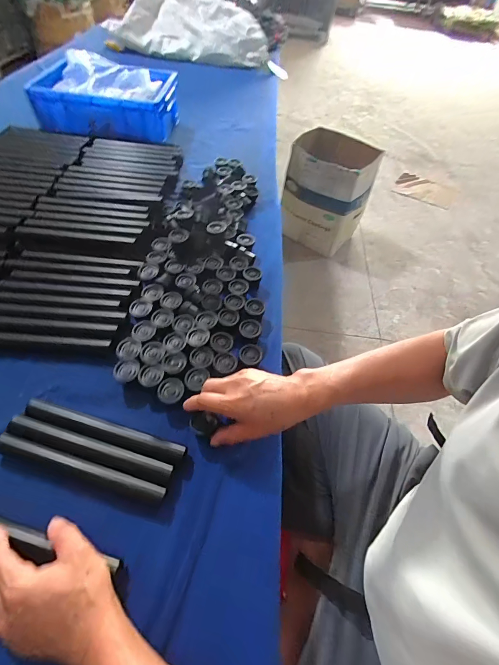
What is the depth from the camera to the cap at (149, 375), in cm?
44.0
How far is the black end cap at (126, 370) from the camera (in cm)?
44.3
